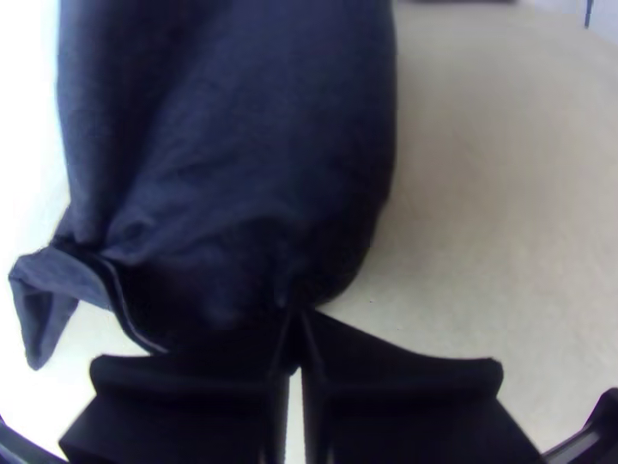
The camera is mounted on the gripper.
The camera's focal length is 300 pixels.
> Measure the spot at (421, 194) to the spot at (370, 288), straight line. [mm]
61mm
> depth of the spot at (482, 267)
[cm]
12.7cm
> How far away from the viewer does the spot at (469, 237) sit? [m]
0.136m
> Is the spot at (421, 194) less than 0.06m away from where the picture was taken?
No
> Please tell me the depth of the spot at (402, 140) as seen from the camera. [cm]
18.0cm
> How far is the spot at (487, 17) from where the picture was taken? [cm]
27.8cm
